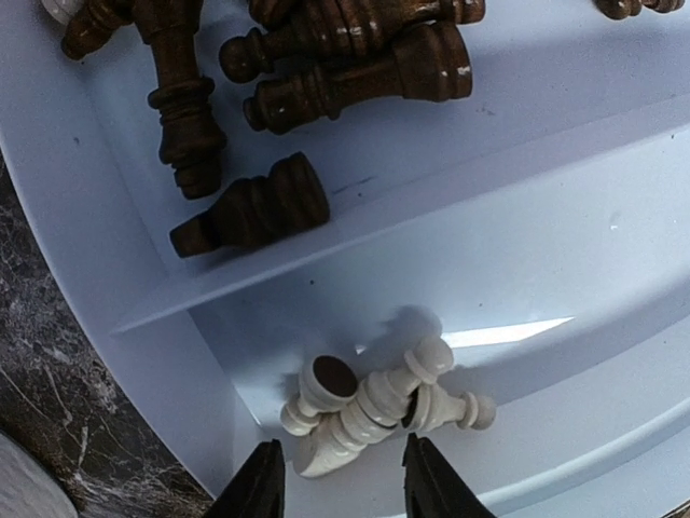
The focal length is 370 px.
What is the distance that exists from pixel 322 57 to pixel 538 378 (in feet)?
0.369

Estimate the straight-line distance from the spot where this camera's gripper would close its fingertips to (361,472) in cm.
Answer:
1.8

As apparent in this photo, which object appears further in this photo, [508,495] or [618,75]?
[508,495]

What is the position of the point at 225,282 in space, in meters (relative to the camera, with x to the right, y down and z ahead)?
(-0.022, 0.004, 0.072)

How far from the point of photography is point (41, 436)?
0.464ft

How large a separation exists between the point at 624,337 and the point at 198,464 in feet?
0.458

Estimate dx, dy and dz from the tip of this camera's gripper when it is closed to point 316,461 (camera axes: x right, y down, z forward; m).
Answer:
(-0.008, 0.006, 0.008)

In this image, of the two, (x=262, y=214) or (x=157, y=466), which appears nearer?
(x=262, y=214)

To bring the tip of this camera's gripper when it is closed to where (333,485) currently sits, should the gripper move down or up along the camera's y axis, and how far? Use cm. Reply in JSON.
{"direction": "down", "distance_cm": 1.7}

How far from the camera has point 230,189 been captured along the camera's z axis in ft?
0.261

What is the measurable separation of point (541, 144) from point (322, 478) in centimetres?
11.5

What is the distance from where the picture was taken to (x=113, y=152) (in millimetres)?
85

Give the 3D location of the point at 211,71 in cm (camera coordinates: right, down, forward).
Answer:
(-3.0, -4.6, 7.9)

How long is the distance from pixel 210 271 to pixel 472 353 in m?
0.077

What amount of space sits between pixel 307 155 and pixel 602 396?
0.395 ft

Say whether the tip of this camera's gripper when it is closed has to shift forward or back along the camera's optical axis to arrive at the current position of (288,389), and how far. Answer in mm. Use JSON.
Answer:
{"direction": "forward", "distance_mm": 17}

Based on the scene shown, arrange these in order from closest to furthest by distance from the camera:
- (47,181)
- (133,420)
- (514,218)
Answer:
(47,181), (514,218), (133,420)

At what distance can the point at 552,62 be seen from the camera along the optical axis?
0.240 ft

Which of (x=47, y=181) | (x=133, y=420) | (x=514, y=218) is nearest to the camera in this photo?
(x=47, y=181)

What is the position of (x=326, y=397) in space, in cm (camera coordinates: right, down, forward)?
(-0.3, 3.6, 9.4)

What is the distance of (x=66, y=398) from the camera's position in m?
0.127

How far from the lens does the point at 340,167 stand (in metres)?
0.087

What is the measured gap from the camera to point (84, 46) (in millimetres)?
69

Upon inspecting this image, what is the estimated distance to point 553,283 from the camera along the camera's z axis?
0.307ft

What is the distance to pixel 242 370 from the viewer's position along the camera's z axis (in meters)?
0.108

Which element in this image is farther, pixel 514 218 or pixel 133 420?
pixel 133 420

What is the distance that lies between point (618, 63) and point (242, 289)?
123 mm
